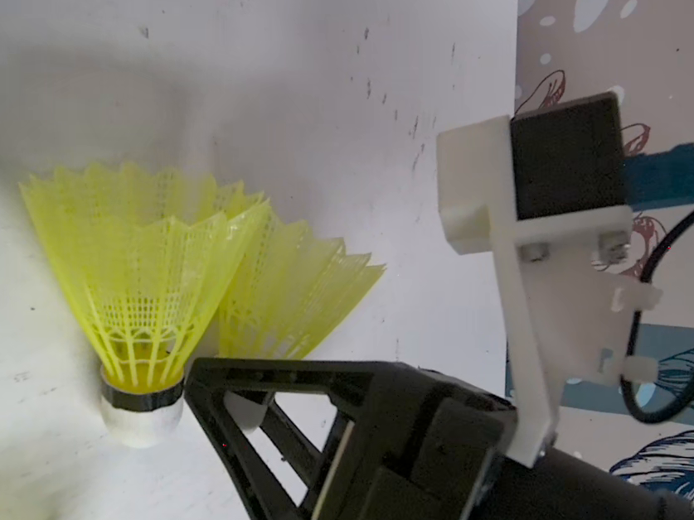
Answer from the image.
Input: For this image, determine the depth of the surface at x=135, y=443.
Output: The camera is 15.3 centimeters from the surface at x=135, y=443.
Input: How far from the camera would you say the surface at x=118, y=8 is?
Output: The depth is 16.5 centimeters.
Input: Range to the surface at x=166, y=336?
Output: Estimated at 14.0 centimeters.
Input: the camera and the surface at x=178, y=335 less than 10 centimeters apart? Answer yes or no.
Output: No
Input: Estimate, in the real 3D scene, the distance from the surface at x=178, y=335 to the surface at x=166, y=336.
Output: Looks like 0.4 centimeters.
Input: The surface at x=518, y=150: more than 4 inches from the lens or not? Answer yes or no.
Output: Yes
